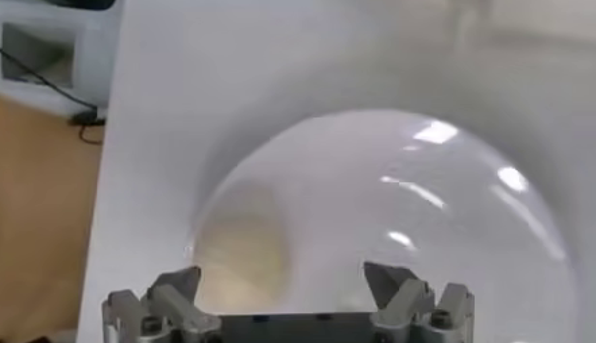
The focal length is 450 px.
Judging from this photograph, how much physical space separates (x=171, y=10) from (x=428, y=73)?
0.759 ft

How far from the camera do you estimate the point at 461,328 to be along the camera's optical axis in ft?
0.506

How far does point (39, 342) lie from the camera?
1035 millimetres

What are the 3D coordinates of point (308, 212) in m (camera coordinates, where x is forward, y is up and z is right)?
(0.380, -0.035, 0.008)

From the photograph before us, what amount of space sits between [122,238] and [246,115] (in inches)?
6.20

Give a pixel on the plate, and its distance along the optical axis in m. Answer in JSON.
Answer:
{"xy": [472, 261], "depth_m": 0.377}

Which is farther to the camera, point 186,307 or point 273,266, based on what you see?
point 273,266

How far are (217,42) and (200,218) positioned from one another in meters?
0.155

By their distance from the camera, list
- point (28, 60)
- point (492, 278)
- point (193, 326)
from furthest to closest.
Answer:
point (28, 60) → point (492, 278) → point (193, 326)

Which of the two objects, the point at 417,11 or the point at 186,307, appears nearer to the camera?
the point at 186,307

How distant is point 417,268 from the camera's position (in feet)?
1.249

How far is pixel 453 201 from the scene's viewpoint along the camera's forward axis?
376mm

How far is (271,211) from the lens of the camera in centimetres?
37.7

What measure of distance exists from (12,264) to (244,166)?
111.6cm

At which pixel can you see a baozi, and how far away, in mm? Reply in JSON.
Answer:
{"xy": [244, 249], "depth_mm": 376}

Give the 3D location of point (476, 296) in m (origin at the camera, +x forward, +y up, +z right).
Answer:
(0.378, -0.105, 0.149)

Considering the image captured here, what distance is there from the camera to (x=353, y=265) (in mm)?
383

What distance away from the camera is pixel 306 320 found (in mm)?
161

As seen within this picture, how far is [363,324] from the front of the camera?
0.524ft
